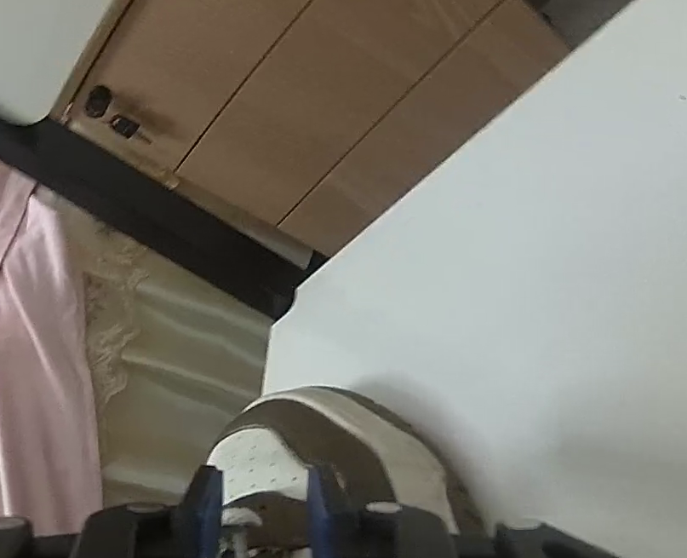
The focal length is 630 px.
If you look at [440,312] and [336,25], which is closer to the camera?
[440,312]

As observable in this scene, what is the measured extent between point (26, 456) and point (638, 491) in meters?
0.523

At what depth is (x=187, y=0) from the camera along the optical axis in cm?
56.9

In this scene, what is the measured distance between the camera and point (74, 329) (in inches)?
24.81

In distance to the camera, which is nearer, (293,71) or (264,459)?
(264,459)

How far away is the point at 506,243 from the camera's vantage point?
0.263 meters

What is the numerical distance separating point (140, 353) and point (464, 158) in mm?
481

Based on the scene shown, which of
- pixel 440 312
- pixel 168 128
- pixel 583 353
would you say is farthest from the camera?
pixel 168 128

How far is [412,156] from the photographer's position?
0.725 meters

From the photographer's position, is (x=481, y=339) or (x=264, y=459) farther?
(x=481, y=339)

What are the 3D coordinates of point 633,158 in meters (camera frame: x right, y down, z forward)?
(0.113, -0.048, 0.225)

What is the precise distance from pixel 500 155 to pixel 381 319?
98 millimetres

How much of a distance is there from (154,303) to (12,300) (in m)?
0.174

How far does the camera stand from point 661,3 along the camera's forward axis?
0.241 meters

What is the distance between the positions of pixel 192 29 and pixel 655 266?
52.8 centimetres

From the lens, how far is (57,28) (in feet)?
0.924

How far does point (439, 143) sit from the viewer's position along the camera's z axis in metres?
0.713

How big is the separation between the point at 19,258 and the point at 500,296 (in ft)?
1.953

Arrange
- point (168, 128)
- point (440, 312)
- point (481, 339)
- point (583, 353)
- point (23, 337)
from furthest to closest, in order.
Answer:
point (168, 128), point (23, 337), point (440, 312), point (481, 339), point (583, 353)

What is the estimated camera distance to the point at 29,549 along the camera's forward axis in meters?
0.073

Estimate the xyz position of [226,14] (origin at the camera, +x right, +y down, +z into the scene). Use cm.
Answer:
(-10.8, -26.3, 58.5)

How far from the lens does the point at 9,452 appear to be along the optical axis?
0.507m

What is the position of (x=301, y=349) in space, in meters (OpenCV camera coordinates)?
(-0.024, 0.040, 0.362)
